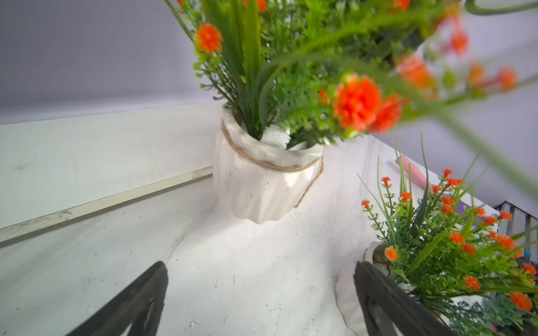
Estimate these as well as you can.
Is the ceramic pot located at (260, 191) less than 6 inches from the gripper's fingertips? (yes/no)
Yes
